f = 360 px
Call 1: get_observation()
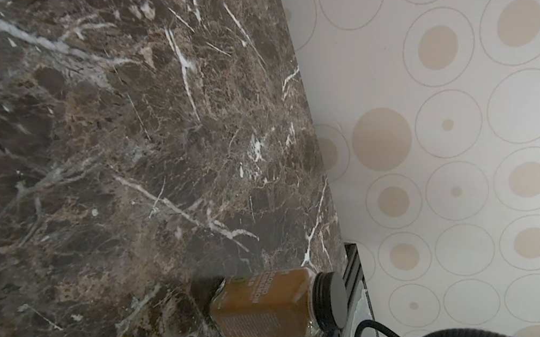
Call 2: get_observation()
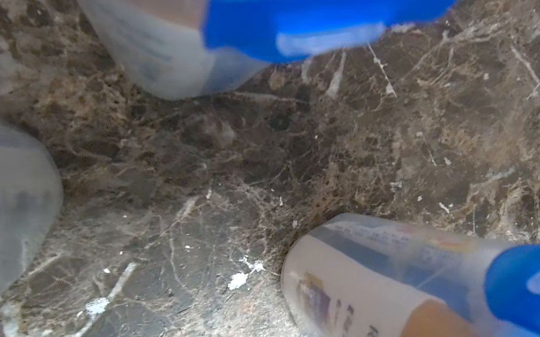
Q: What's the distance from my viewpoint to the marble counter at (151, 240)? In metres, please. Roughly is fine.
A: 0.17
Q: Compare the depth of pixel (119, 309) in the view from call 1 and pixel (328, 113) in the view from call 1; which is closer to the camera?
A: pixel (119, 309) in the view from call 1
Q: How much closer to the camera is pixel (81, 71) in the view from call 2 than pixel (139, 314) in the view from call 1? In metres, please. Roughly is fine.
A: 0.07
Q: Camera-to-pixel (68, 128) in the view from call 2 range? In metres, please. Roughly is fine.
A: 0.16
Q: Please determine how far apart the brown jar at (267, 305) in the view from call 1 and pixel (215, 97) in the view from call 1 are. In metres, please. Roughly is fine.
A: 0.19
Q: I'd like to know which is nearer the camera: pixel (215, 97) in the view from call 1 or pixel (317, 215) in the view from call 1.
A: pixel (215, 97) in the view from call 1
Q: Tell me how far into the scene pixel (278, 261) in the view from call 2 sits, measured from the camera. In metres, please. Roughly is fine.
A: 0.19
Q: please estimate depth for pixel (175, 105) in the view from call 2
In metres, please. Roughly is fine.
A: 0.18
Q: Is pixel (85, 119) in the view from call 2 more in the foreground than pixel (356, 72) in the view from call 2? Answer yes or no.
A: yes
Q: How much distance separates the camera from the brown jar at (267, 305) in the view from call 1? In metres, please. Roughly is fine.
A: 0.27
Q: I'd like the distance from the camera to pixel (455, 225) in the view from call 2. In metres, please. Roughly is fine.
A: 0.22
